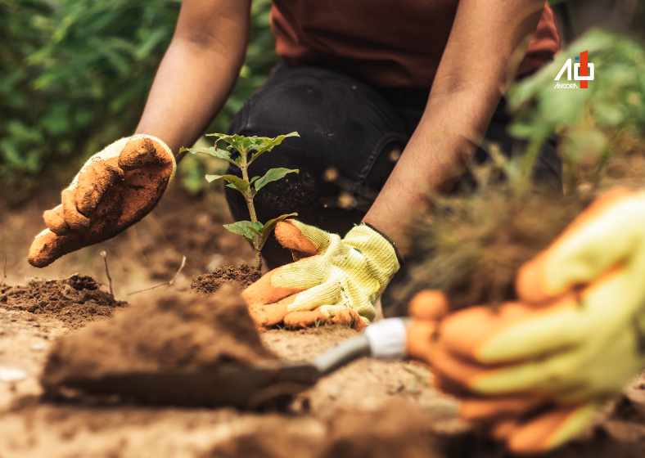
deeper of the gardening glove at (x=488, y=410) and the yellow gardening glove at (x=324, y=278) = The yellow gardening glove.
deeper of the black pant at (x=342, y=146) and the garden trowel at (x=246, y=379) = The black pant.
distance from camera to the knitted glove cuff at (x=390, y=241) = 0.598 metres.
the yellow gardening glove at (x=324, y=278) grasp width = 0.102 metres.
